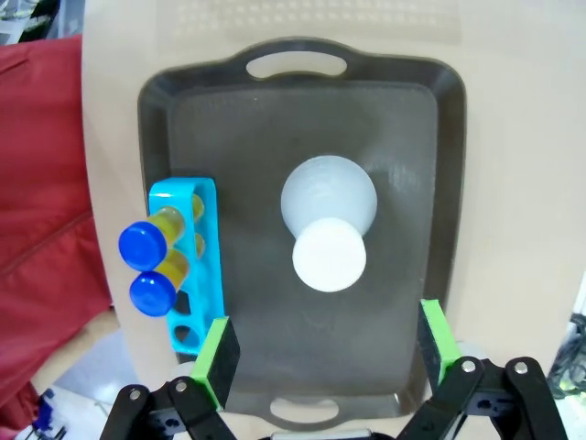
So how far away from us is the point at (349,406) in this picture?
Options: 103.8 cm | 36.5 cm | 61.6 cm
36.5 cm
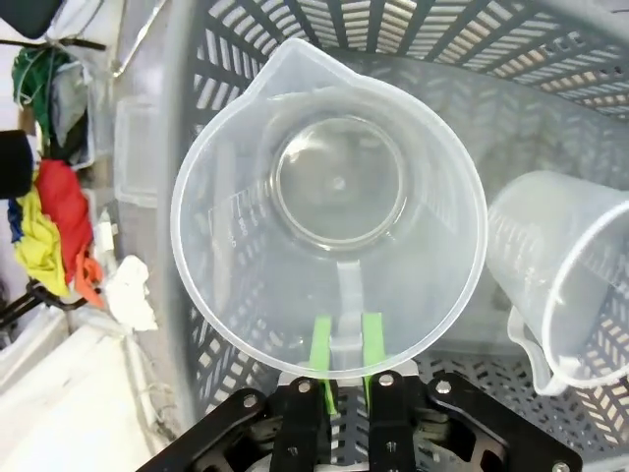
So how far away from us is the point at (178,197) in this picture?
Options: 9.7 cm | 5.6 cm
9.7 cm
